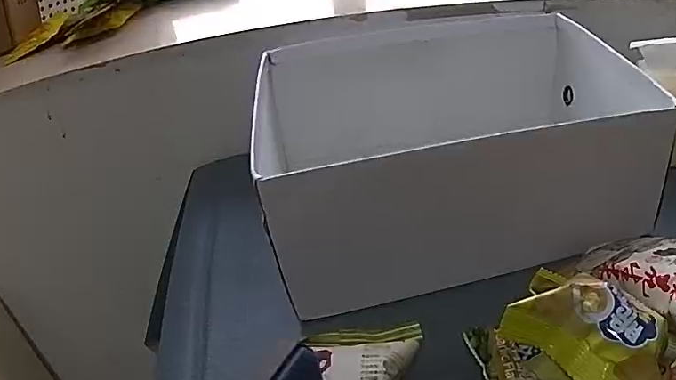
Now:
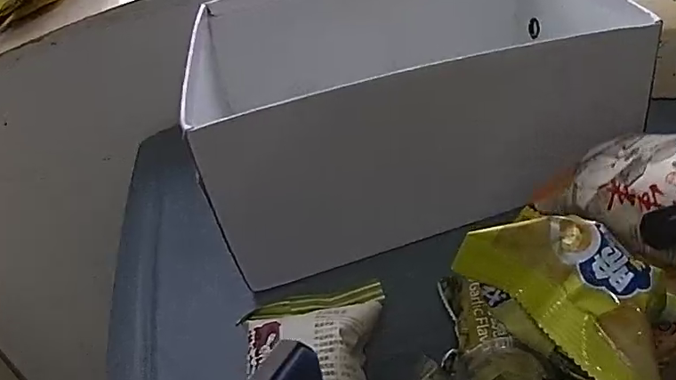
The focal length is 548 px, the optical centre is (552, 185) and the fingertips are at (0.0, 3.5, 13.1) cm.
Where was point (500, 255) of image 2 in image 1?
[534, 320]
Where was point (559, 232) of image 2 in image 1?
[579, 297]
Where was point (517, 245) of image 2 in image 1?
[548, 311]
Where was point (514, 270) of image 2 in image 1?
[545, 330]
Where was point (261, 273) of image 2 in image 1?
[311, 306]
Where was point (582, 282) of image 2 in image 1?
[602, 336]
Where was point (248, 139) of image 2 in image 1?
[313, 194]
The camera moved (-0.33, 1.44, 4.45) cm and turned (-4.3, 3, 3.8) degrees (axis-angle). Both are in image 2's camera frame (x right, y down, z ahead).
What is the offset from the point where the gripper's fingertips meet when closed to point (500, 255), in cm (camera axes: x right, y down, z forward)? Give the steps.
In image 1: (534, 320)
Lens distortion: too large to triangulate
Depth by eye ≈ 20.9 cm
Right of the camera = (x - centre x) · depth / focal length = (500 - 552) · 20.9 / 548 = -2.0 cm
Down from the camera = (y - centre y) · depth / focal length = (255 - 185) · 20.9 / 548 = 2.7 cm
From the fingertips = (right, down, depth) - fingertips = (-2.0, 2.7, 20.9) - (0.0, 3.5, 13.1) = (-2.0, -0.8, 7.8) cm
Would the fingertips close on that exact spot? no
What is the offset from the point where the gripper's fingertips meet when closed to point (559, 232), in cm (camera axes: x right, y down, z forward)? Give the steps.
In image 1: (579, 297)
Lens distortion: small
With the camera's turn undone = (579, 297) rotated by (4.3, -3, -3.8) degrees = (556, 254)
Parallax in y = 254 - 232 = 22 px
Pixels from centre = 254 - 185 = 69 px
Depth = (focal length · move down - pixels from centre · move ahead) / parallax = (548 · 1.44 - 69 · 4.45) / 22 = (789.12 - 307.05) / 22 = 482.07 / 22 = 21.9 cm
Right of the camera = (x - centre x) · depth / focal length = (559 - 552) · 21.9 / 548 = 0.3 cm
Down from the camera = (y - centre y) · depth / focal length = (232 - 185) · 21.9 / 548 = 1.9 cm
From the fingertips = (right, down, depth) - fingertips = (0.3, 1.9, 21.9) - (0.0, 3.5, 13.1) = (0.3, -1.6, 8.8) cm
Would the fingertips close on that exact spot? no
